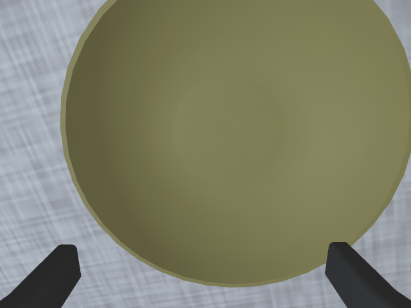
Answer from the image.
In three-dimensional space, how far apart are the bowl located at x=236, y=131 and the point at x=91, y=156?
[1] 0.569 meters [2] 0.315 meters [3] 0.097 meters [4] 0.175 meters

3

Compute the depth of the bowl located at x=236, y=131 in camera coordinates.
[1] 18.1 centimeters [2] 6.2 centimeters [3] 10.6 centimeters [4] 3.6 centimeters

1

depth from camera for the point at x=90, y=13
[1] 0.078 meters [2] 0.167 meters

2

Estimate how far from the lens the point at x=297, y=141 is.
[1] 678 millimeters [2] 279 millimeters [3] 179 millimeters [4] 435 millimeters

3

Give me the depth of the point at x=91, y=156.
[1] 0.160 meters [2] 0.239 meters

1

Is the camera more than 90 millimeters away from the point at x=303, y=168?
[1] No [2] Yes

2

